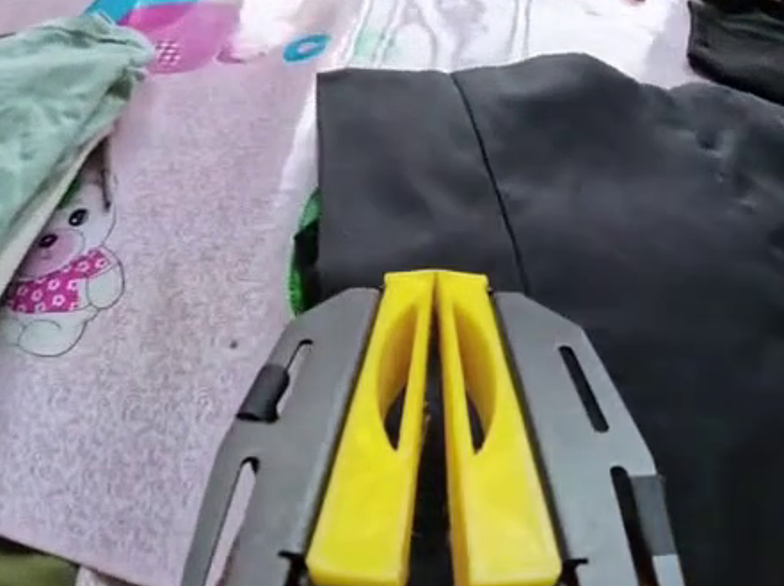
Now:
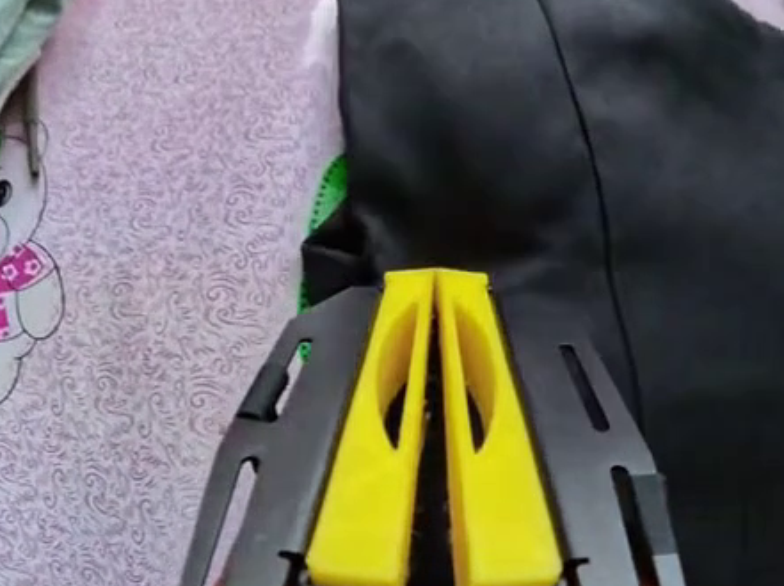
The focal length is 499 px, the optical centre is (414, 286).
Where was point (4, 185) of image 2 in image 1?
[82, 211]
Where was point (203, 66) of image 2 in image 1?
[230, 139]
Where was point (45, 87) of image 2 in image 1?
[115, 152]
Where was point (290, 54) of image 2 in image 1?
[291, 126]
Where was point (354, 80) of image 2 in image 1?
[330, 135]
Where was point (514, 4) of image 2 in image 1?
[443, 99]
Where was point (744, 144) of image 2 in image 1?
[624, 163]
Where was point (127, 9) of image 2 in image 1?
[174, 104]
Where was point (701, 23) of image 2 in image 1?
[588, 89]
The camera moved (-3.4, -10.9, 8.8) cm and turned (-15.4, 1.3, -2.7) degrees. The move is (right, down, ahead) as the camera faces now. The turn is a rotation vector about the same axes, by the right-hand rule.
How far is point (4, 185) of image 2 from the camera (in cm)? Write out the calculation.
Match in image 1: (82, 211)
Lens distortion: too large to triangulate
Depth by eye ≈ 23.8 cm
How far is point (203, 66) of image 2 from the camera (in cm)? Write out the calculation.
Match in image 1: (230, 139)
Lens distortion: too large to triangulate
Depth by eye ≈ 27.1 cm
